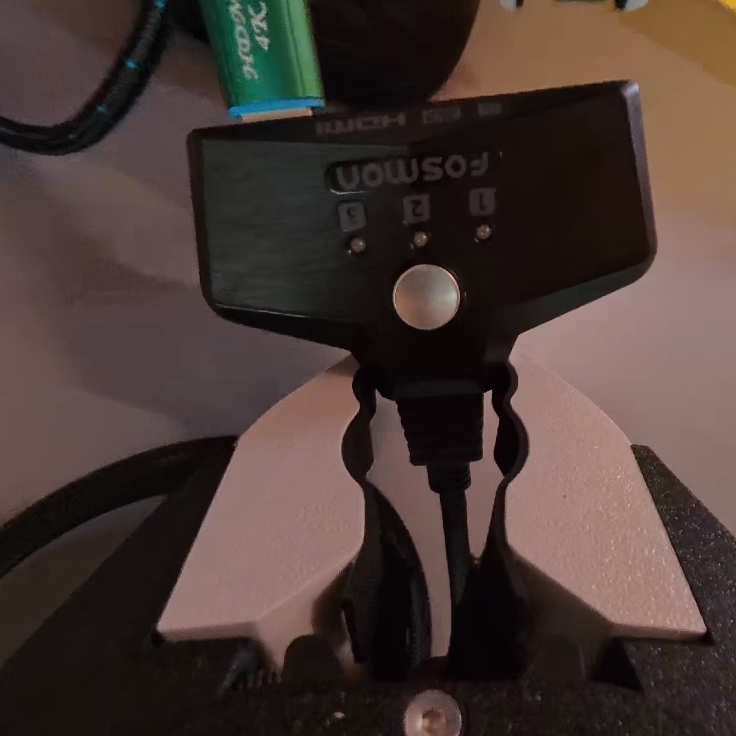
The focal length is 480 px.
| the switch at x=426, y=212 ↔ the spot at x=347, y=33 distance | 11 cm |
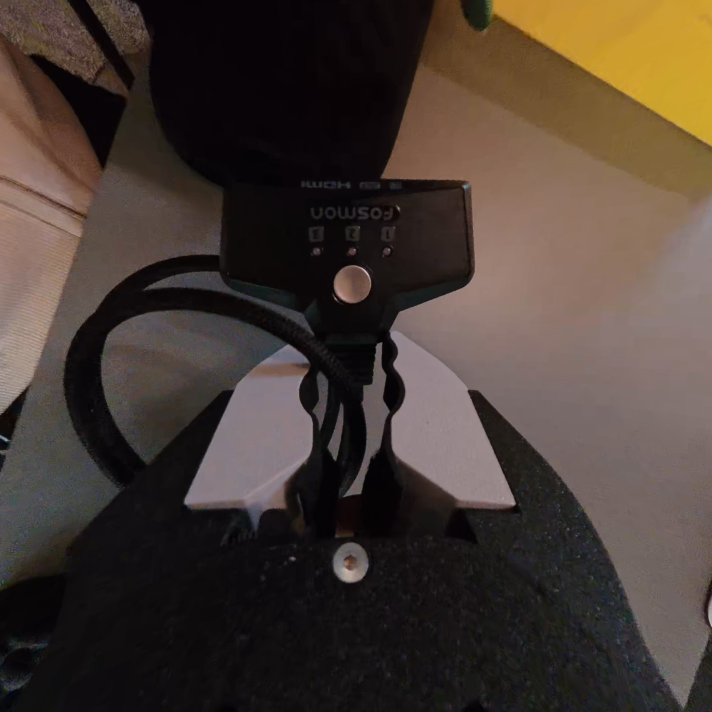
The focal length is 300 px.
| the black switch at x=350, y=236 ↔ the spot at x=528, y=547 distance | 10 cm |
